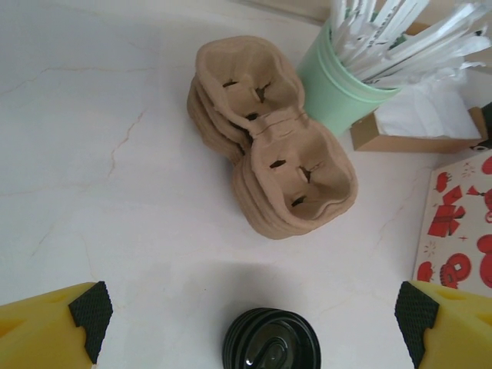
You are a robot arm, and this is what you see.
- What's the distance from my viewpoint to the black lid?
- 306 mm
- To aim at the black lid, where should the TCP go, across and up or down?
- 22 mm to the right, 208 mm down
